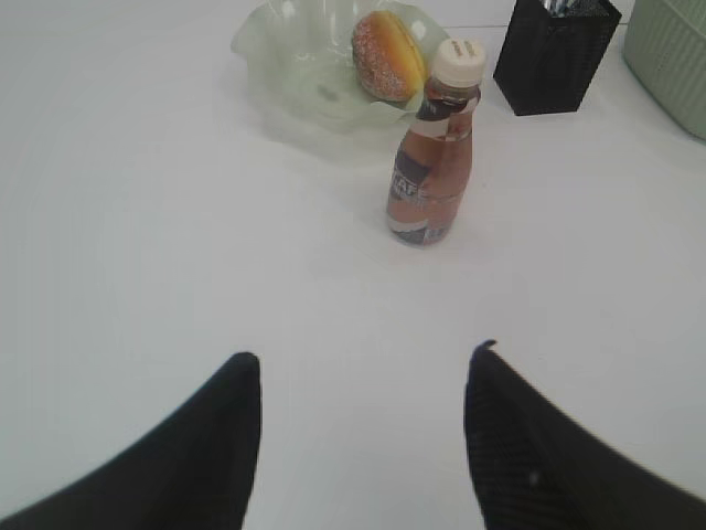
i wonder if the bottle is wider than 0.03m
yes
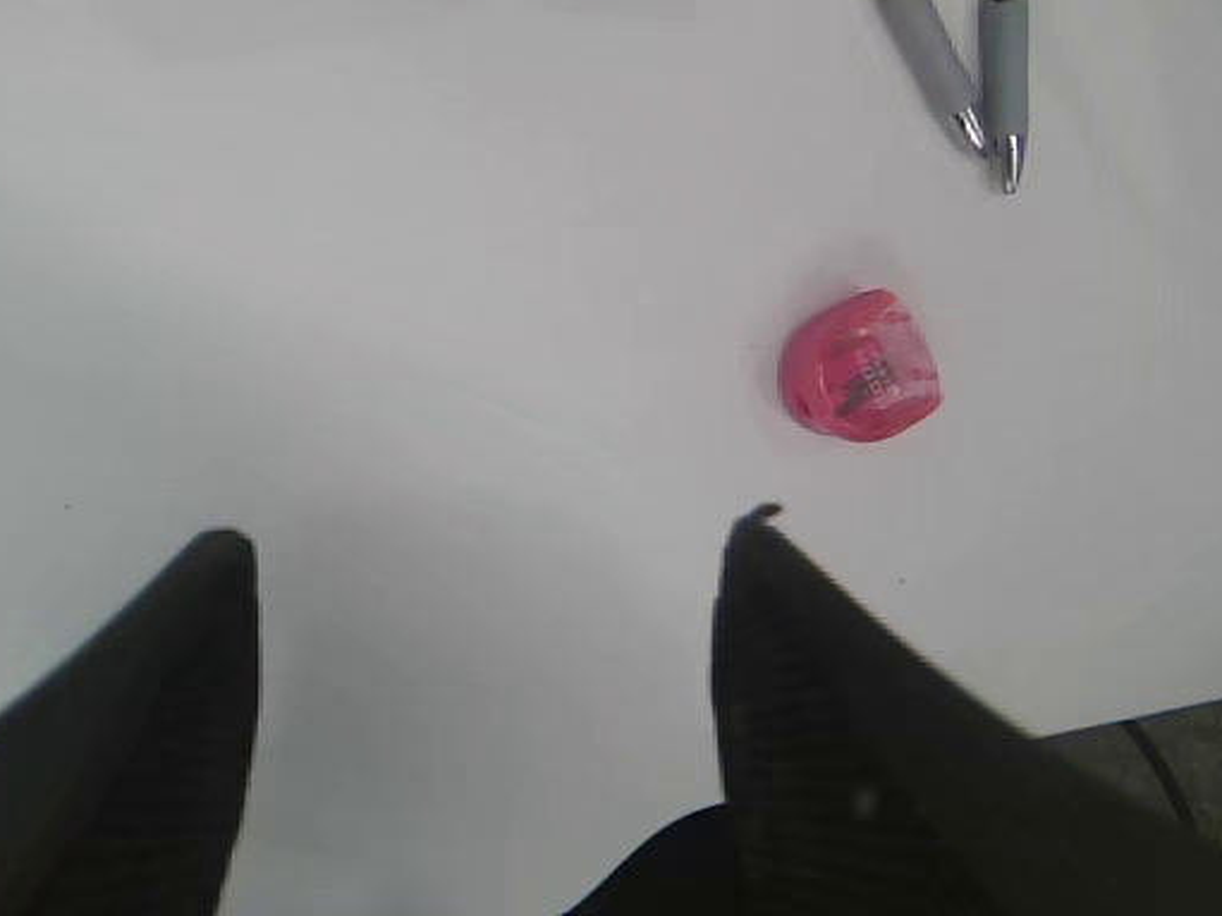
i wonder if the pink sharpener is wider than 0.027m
yes
